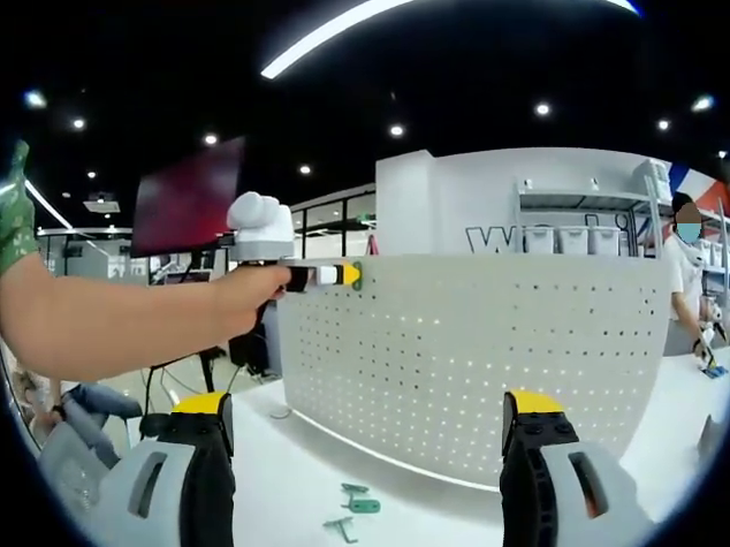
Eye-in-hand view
1. How much distance separates the camera from the surface at (407, 124)?
(A) 275 cm
(B) 110 cm
(C) 70 cm
(D) 174 cm
(A)
2. The surface at (433, 218) from the surface at (223, 179), distance?
(A) 238 cm
(B) 455 cm
(A)
3. What's the z-distance of the surface at (531, 230) from the camera?
(A) 42 cm
(B) 84 cm
(C) 168 cm
(C)
4. closer to camera: the surface at (481, 242) or the surface at (534, 304)?
(A) the surface at (534, 304)
(B) the surface at (481, 242)
(A)
5. From where the camera is, is the surface at (545, 412) the more distant one compared to the surface at (433, 218)?
(A) Yes
(B) No
(B)
6. 80 cm: is the surface at (223, 179) farther than that from the camera?
(A) Yes
(B) No
(B)
7. Any idea how far the surface at (531, 230) is from the surface at (545, 412)?
(A) 213 cm
(B) 123 cm
(C) 71 cm
(A)
8. How much distance lies between the surface at (481, 242) and the surface at (407, 124), point to point?
(A) 180 cm
(B) 126 cm
(A)
